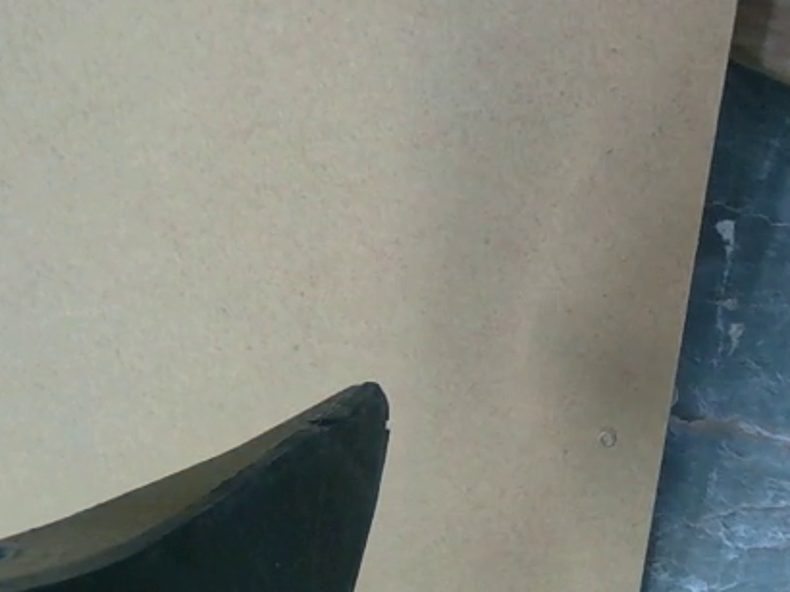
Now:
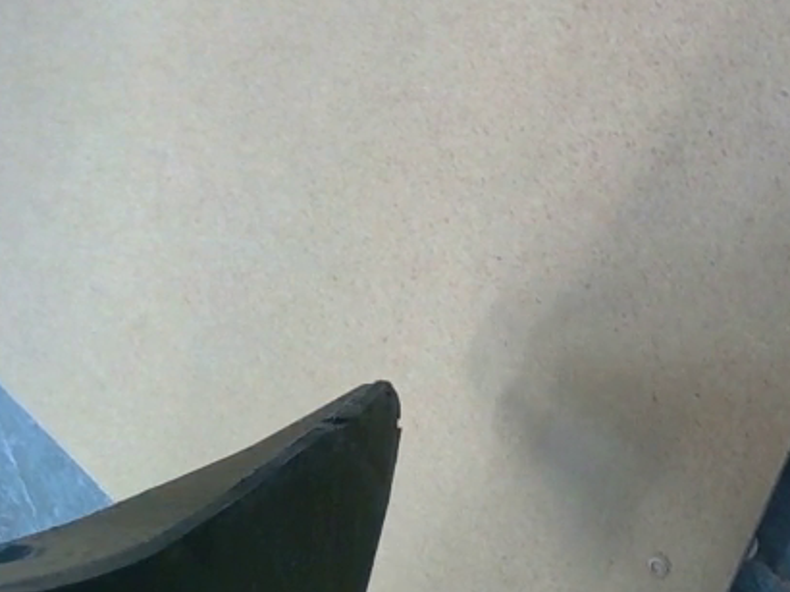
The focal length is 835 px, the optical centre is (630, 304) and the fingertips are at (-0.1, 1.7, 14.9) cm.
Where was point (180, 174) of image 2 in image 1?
out of view
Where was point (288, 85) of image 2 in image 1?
[114, 145]
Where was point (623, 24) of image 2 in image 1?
[463, 22]
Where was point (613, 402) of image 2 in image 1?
[534, 325]
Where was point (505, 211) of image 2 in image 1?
[392, 200]
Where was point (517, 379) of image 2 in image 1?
[442, 337]
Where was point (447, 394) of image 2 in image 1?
[375, 372]
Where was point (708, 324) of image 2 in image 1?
[598, 239]
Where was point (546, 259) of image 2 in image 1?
[442, 230]
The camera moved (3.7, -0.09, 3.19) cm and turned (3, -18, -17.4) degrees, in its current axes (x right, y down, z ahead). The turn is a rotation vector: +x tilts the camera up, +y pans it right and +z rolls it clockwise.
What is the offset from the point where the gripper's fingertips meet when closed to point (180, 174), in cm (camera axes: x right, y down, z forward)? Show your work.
In image 1: out of view, so can't triangulate
Depth by eye ≈ 21.8 cm
Right of the camera ≈ -11.9 cm
Down from the camera ≈ -3.4 cm
From the fingertips = (right, down, depth) - fingertips = (-11.9, -3.4, 21.8) - (-0.1, 1.7, 14.9) = (-11.8, -5.1, 6.9) cm
Would the fingertips close on that exact spot? no
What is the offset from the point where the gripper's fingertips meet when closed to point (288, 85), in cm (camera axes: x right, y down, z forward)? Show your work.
In image 1: (114, 145)
Lens distortion: small
With the camera's turn undone = (114, 145) rotated by (-3, 18, 17.4) degrees = (480, 114)
Shift in x = 480 - 288 = 192 px
Pixels from centre = 480 - 630 = -150 px
Depth = (focal length · move right - pixels from centre · move ahead) / shift = (835 · 3.7 - (-150) · 3.19) / 192 = (3089.5 - (-478.5)) / 192 = 3568 / 192 = 18.6 cm
Right of the camera = (x - centre x) · depth / focal length = (288 - 630) · 18.6 / 835 = -7.6 cm
Down from the camera = (y - centre y) · depth / focal length = (85 - 304) · 18.6 / 835 = -4.9 cm
From the fingertips = (right, down, depth) - fingertips = (-7.6, -4.9, 18.6) - (-0.1, 1.7, 14.9) = (-7.5, -6.6, 3.7) cm
Would the fingertips close on that exact spot? no
